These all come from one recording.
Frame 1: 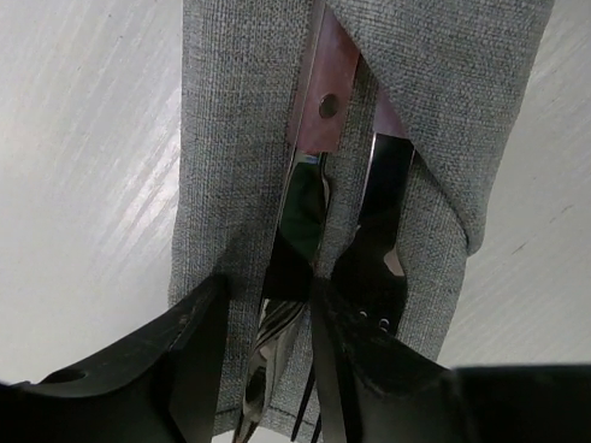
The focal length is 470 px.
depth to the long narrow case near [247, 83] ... 5 in
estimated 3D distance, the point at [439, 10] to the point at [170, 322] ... 4 in
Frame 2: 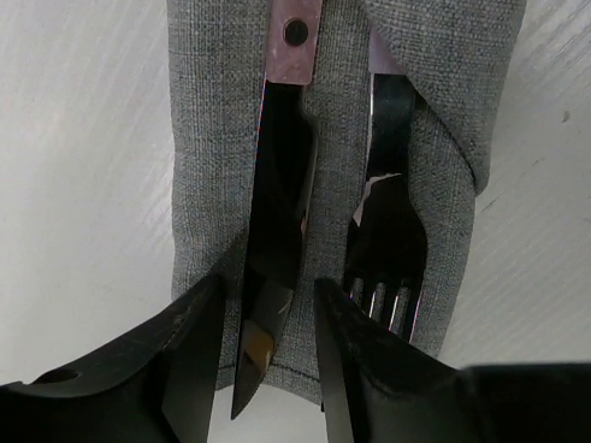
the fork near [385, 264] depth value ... 5 in
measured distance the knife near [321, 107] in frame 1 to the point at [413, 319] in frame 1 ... 3 in
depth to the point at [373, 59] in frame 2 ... 5 in
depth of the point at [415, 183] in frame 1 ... 5 in
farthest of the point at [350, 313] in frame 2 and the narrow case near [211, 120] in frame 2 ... The narrow case near [211, 120] in frame 2
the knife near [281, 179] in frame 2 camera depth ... 5 in
